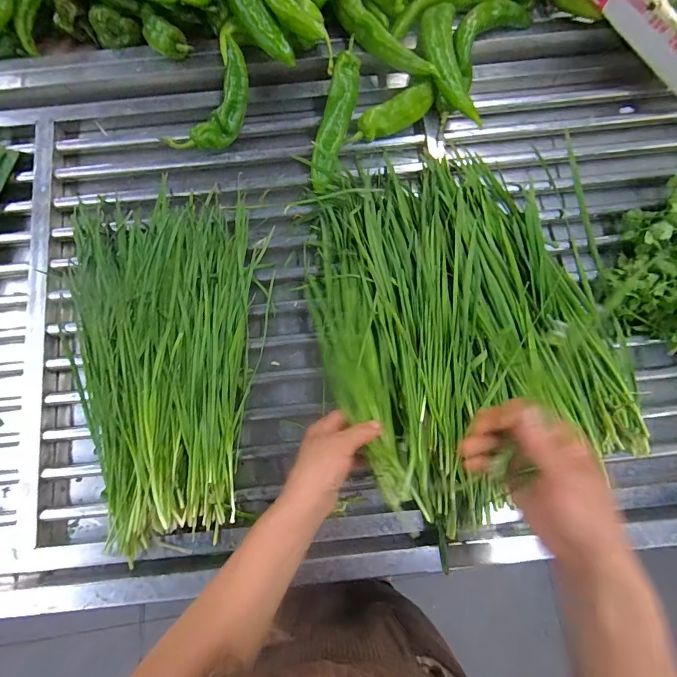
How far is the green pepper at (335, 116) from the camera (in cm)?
50.9
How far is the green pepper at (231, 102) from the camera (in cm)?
51.4
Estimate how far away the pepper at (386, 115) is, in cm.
51.0
